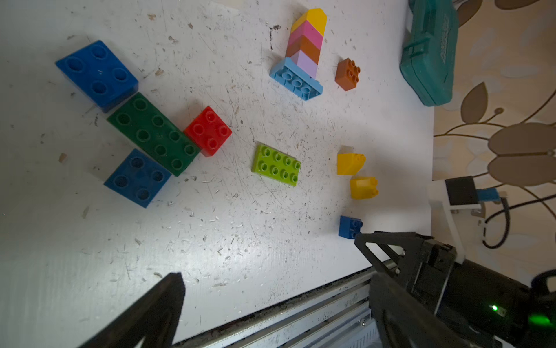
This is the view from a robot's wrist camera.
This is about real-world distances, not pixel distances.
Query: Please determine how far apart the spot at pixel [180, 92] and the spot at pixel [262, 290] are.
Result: around 22.2 cm
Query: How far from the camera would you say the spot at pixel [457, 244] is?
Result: around 21.2 cm
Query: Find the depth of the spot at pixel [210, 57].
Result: around 19.5 cm
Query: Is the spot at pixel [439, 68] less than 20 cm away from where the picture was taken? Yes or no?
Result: no
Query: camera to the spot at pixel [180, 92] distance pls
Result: around 18.0 cm
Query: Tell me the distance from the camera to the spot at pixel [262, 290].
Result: around 23.4 cm
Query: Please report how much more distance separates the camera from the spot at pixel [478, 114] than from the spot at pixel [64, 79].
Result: around 42.2 cm
